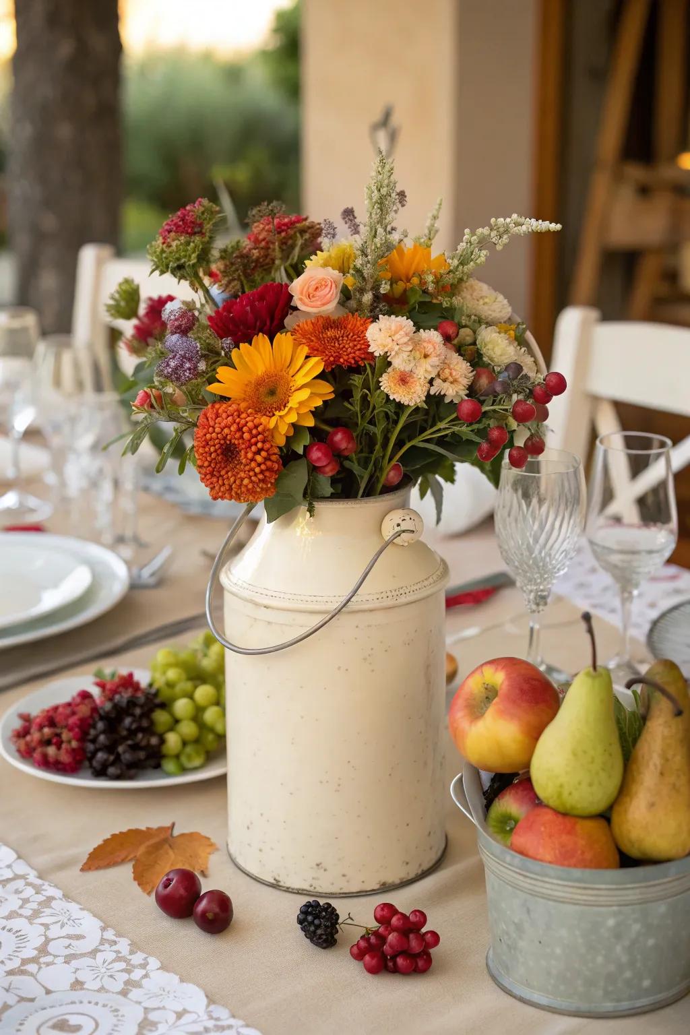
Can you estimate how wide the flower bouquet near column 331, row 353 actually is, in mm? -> 284 millimetres wide.
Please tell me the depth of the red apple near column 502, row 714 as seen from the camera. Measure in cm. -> The camera is 105.6 centimetres from the red apple near column 502, row 714.
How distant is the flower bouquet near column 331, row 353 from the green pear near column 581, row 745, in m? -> Best guess: 0.290 metres.
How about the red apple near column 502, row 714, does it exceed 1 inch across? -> yes
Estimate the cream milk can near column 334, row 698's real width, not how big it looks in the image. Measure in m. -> Close to 0.145 metres.
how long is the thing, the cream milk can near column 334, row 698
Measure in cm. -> It's 26.1 centimetres long.
